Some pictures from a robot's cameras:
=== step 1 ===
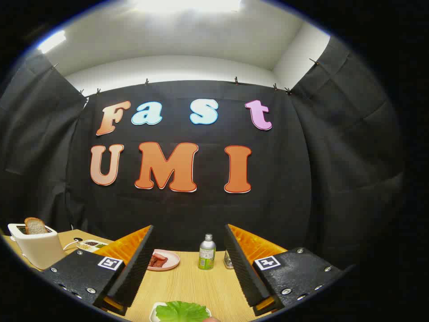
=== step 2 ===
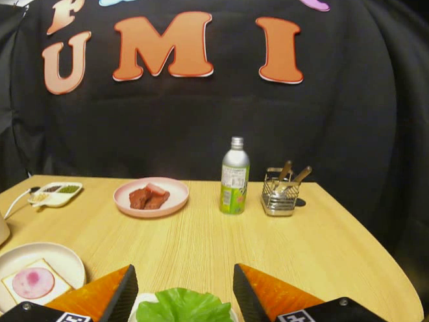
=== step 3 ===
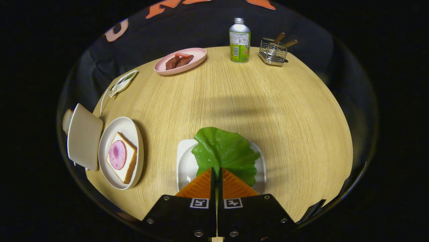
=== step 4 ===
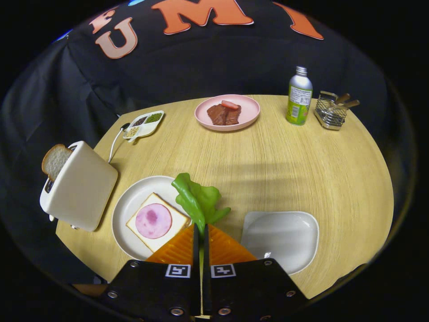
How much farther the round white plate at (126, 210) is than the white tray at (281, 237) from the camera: 70 mm.
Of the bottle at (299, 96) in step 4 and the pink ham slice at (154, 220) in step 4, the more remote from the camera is the bottle.
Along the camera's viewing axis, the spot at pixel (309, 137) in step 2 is 711 mm out.
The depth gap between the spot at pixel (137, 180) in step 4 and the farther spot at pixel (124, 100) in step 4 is 438 mm.
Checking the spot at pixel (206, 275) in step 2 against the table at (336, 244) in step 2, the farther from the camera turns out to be the table at (336, 244) in step 2.
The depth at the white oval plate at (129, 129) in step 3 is 201 mm.
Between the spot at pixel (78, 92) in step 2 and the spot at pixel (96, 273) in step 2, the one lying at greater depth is the spot at pixel (78, 92) in step 2.
